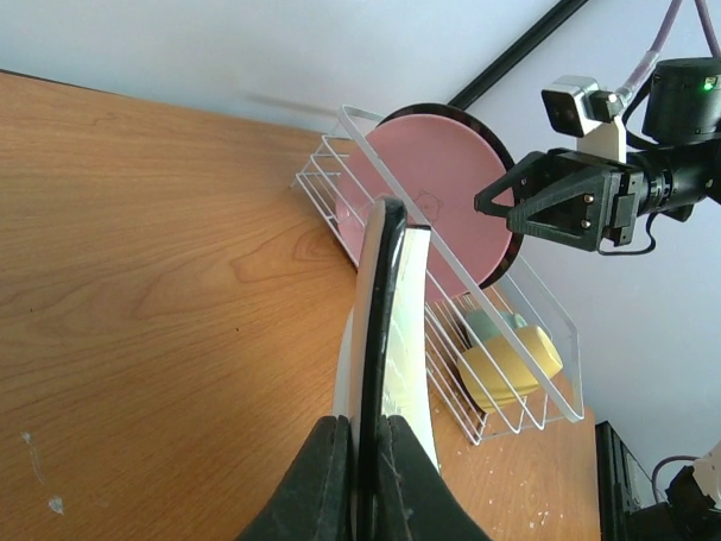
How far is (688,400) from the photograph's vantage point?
0.917m

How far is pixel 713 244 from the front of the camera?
857 millimetres

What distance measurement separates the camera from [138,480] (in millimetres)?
228

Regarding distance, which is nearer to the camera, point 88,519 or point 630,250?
point 88,519

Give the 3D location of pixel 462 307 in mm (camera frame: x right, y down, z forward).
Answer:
(148, 54, 678)

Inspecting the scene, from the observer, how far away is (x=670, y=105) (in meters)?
0.368

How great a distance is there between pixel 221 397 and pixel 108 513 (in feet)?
0.306

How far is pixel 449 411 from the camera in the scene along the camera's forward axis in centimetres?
49.7

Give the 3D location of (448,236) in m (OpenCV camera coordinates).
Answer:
(0.095, -0.037, 0.507)

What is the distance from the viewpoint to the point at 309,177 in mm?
564

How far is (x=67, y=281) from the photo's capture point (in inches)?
10.22

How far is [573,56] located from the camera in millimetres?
919

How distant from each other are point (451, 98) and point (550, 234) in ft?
2.313

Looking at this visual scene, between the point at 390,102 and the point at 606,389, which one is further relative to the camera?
the point at 606,389

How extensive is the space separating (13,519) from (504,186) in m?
0.389

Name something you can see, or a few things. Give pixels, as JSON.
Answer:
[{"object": "dish rack", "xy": [499, 304]}]

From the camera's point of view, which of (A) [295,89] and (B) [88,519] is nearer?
(B) [88,519]

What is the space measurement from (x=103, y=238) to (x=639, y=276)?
95.6cm
